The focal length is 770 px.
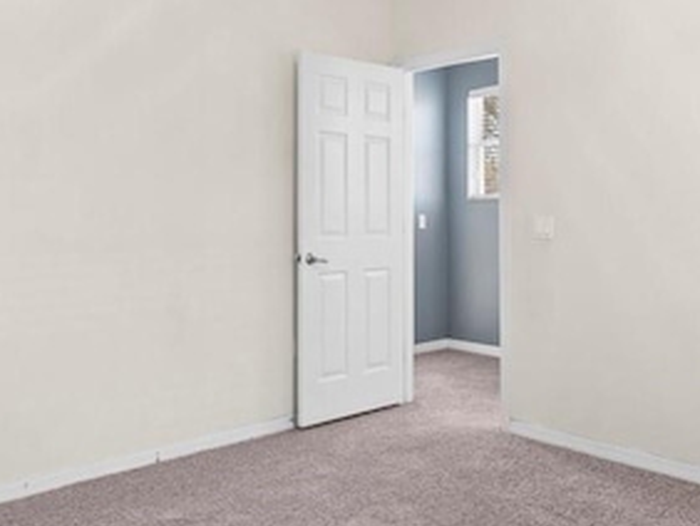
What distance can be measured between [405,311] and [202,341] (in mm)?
1304

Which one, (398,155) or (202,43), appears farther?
(398,155)

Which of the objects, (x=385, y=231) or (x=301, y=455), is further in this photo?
(x=385, y=231)

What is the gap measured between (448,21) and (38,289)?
2564mm

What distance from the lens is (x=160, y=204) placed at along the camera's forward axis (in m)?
3.80

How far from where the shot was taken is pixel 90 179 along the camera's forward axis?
11.7 feet

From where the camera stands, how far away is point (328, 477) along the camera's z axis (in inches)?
140

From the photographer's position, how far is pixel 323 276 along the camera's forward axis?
433cm

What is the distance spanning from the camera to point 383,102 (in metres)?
4.55

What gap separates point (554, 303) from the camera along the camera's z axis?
3.90m

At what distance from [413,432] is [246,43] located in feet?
7.35

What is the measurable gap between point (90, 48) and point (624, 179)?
2.53m

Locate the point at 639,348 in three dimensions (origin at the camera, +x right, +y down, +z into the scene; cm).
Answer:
(135, 39, 354)

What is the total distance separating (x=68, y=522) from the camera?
3.18m

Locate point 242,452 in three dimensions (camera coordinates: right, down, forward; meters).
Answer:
(-0.51, 0.92, 3.96)

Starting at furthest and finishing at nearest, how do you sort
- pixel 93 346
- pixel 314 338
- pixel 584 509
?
pixel 314 338 → pixel 93 346 → pixel 584 509

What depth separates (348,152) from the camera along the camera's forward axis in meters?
4.41

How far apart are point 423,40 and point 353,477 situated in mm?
2498

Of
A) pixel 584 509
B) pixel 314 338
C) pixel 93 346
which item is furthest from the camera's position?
pixel 314 338

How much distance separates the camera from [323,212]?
14.2 ft

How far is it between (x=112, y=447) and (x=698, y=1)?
3313mm

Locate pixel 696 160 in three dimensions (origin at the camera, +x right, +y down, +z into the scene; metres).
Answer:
(1.53, -0.46, 3.26)
